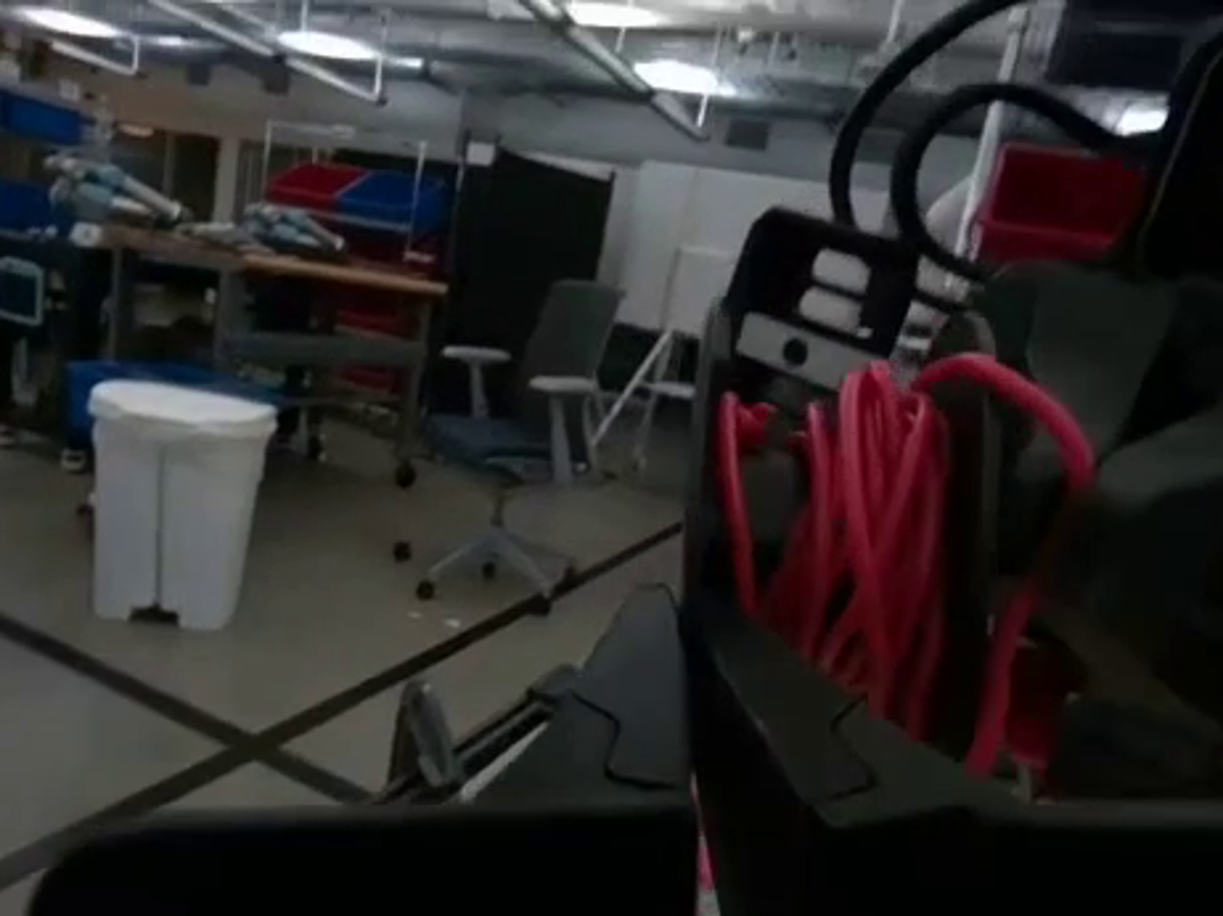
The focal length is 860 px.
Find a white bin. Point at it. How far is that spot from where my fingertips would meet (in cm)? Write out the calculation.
Where the fingertips would meet: pixel (699, 633), depth ≈ 11.0 cm
White bin: pixel (181, 438), depth ≈ 216.7 cm
Forward = object depth - fingertip depth = 216.7 - 11.0 = 205.7 cm
Right of the fingertips ≈ -112.4 cm
Down from the fingertips ≈ -13.6 cm
Total distance = √(forward² + right² + down²) = √(205.7² + (-112.4)² + (-13.6)²) = 234.8 cm
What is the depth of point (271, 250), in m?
3.451
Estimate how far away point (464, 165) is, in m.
4.816
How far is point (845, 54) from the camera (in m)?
4.539
